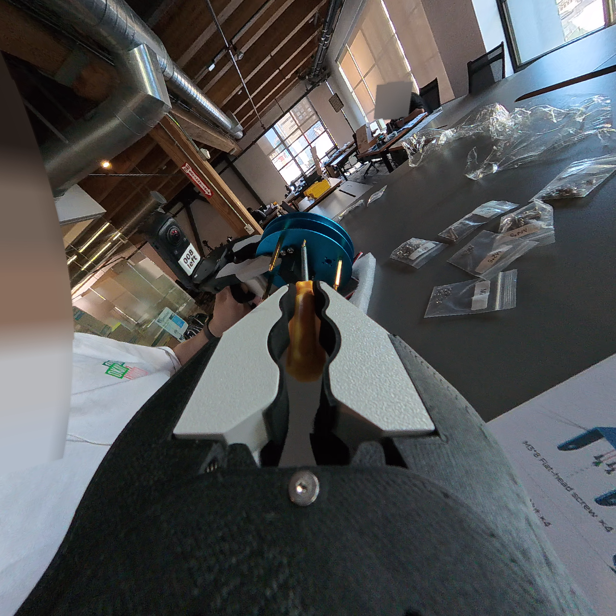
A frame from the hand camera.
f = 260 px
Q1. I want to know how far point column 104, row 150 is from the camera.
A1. 2414 millimetres

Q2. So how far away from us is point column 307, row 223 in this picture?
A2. 281 millimetres

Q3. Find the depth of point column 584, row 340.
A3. 136 millimetres

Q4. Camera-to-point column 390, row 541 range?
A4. 43 millimetres

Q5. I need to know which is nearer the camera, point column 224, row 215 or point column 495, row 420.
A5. point column 495, row 420

